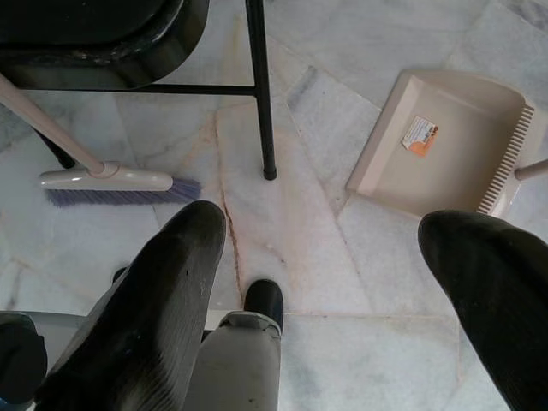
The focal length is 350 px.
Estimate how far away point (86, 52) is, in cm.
25.9
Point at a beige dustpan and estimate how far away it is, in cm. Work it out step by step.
Pixel: (445, 145)
Edge pixels: (378, 118), (527, 178)
Span in the image = sqrt((527 - 378)^2 + (178 - 118)^2) = 161 px
Actual span ≈ 25.9 cm
Distance from the camera = focal length * actual span / span in the image = 350 * 25.9 / 161 = 56.3 cm
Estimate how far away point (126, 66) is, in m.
0.26
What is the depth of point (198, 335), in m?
0.08
